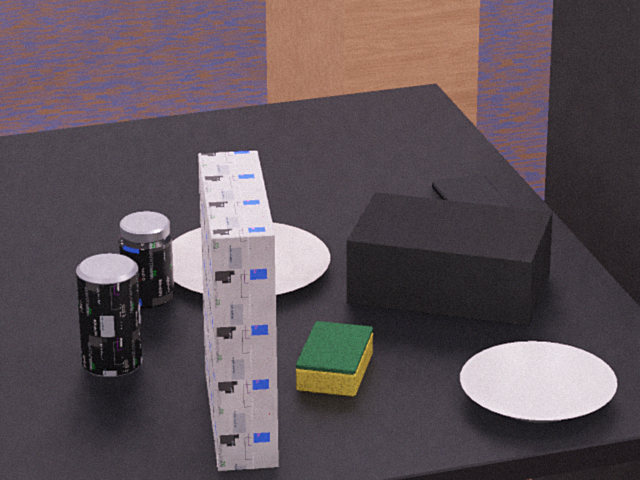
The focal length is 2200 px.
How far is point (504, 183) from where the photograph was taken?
2830mm

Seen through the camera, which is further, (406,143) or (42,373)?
(406,143)

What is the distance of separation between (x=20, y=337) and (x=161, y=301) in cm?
16.8

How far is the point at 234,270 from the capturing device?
2.122 meters

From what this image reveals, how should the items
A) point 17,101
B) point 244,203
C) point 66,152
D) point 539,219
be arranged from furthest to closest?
point 17,101, point 66,152, point 539,219, point 244,203

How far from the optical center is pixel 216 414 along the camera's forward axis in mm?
2191

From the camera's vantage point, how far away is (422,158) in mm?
2901

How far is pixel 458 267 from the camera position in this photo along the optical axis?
248.1 centimetres

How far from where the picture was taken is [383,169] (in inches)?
113.03

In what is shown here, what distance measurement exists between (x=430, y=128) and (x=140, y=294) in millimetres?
627

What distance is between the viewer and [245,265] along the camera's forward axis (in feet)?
6.959

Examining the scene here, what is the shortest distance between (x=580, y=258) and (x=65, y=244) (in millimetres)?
623

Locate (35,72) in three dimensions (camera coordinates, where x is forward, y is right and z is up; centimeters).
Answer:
(530.8, -68.5, 40.3)

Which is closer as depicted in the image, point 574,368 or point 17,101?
point 574,368

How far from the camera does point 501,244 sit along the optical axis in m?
2.492

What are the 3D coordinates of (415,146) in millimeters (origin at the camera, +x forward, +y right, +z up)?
(2936, 127, 124)

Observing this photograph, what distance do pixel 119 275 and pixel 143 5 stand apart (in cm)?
344.5
